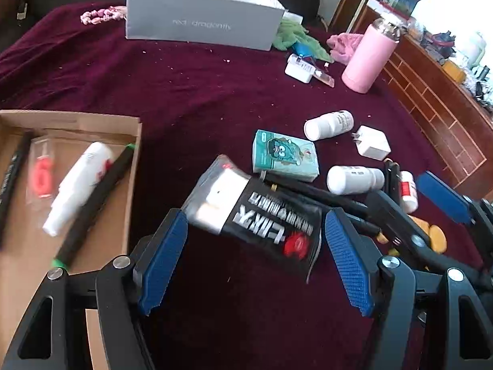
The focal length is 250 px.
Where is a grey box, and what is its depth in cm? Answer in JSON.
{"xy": [205, 15], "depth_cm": 37.0}
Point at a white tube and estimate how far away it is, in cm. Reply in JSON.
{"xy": [76, 188], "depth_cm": 16.6}
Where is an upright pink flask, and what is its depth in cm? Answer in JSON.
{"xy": [368, 55], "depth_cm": 41.2}
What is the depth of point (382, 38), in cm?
37.6
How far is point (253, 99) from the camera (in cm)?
34.9
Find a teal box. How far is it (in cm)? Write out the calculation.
Position in the image: (285, 159)
Edge pixels: (252, 150), (318, 161)
Apparent size = sqrt((318 - 252)^2 + (161 - 150)^2) = 67 px
Actual size ≈ 7.8 cm
Distance from the camera = focal length * actual size / apparent size = 250 * 7.8 / 67 = 29.1 cm
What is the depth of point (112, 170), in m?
0.200
